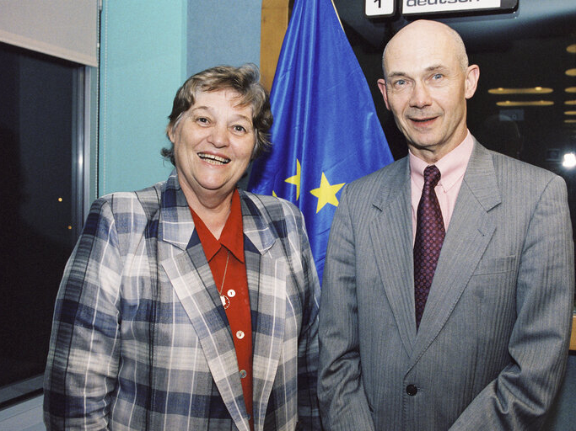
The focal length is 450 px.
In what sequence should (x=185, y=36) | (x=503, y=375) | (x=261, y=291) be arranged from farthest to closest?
(x=185, y=36)
(x=261, y=291)
(x=503, y=375)

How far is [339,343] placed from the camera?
48.7 inches

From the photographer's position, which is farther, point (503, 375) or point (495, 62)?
point (495, 62)

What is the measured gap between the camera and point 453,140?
4.09 ft

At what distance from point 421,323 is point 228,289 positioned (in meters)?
0.55

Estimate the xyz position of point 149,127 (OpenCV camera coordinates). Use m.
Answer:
(-0.71, -0.46, 2.32)

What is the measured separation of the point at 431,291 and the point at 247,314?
0.53 meters

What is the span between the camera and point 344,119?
6.06ft

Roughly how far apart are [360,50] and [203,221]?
158 centimetres

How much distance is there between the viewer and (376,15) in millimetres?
1844

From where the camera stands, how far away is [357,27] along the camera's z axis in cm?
242

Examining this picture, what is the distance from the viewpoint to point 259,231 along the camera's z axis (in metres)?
1.43

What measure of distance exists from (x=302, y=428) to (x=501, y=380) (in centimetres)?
69

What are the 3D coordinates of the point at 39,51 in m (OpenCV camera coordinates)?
(-1.14, -0.75, 2.07)

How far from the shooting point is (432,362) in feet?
3.69

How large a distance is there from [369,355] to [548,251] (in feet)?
1.72

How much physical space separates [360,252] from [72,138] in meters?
1.89

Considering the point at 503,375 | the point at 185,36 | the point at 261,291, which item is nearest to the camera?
the point at 503,375

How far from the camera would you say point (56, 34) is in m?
2.14

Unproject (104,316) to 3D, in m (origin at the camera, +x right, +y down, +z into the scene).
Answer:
(-0.46, 0.25, 1.14)

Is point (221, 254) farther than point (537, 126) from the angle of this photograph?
No

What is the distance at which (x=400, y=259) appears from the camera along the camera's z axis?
1.20 metres
